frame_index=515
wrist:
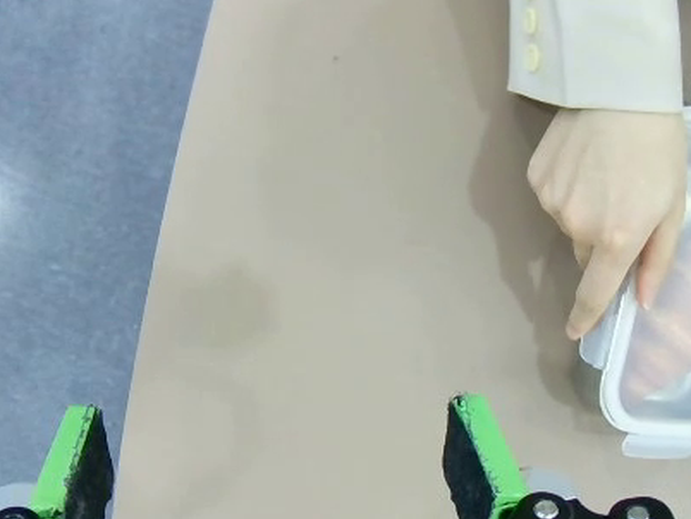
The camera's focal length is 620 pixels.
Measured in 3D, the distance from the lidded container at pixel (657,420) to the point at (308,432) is 214 millimetres.
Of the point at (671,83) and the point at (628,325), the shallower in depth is the point at (671,83).
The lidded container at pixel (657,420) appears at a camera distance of 342 millimetres.
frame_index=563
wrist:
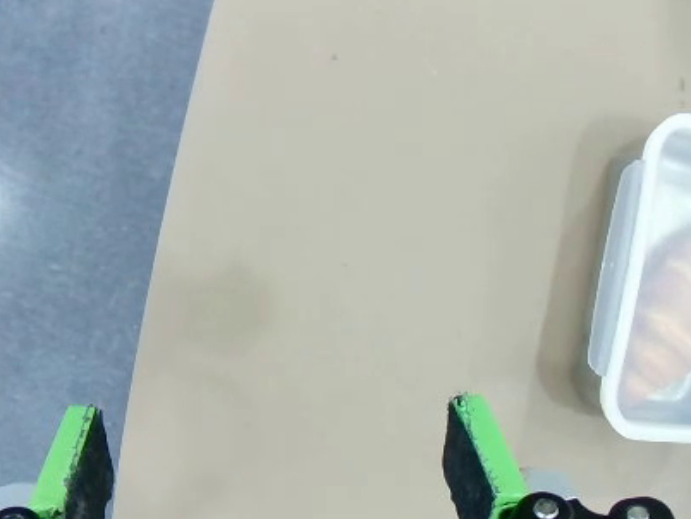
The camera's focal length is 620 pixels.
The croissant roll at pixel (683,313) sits 396 millimetres from the camera.
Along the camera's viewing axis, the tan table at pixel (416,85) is 361 millimetres out.
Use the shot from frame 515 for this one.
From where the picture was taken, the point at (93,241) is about 1146 millimetres away.
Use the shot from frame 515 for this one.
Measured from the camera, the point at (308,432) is 365 millimetres away.
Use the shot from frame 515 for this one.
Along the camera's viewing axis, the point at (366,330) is 366 millimetres out.
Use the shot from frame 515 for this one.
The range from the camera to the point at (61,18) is 1116 millimetres.
